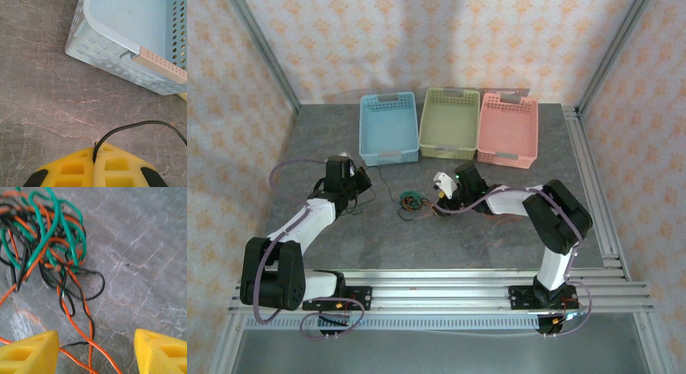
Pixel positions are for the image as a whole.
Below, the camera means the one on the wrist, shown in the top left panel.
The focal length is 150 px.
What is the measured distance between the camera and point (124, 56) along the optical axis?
167 mm

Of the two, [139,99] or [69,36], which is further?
[139,99]

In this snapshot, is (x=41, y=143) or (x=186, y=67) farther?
(x=186, y=67)

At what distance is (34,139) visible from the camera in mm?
166

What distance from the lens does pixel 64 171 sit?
6.6cm

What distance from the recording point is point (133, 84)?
25.1cm

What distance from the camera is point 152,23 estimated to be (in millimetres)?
306

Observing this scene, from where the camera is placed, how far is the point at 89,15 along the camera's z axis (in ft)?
0.42

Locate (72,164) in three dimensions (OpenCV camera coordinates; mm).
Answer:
(-9, 32, 67)

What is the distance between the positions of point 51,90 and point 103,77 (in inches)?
3.10

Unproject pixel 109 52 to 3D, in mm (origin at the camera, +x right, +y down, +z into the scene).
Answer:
(19, -46, 172)

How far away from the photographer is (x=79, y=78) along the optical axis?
20.6cm

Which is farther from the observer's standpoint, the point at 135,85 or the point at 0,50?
the point at 135,85

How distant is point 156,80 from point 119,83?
0.178 ft

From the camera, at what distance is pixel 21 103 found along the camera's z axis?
16.7 cm

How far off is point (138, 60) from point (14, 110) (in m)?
0.14

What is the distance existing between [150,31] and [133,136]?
20.2cm
